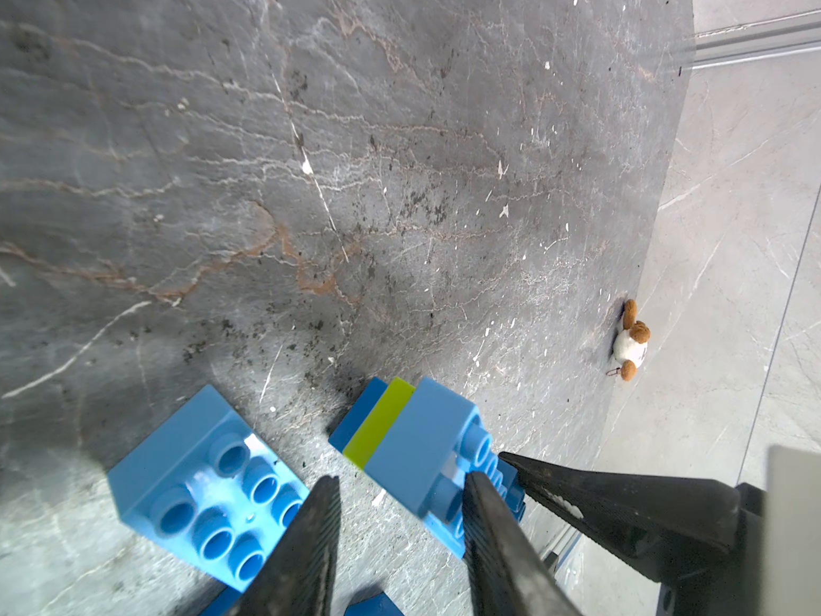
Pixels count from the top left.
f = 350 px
[request] is it lined up with the lime-green long lego brick near (368, 437) within 0.87 cm or not
(yes/no)
[reply] no
[request] is it lined up with the blue square studded brick near (206, 492) within 3 cm or not
(yes/no)
[reply] no
[request] is it lined up with the small blue brick near (375, 389) within 0.8 cm or not
(yes/no)
[reply] no
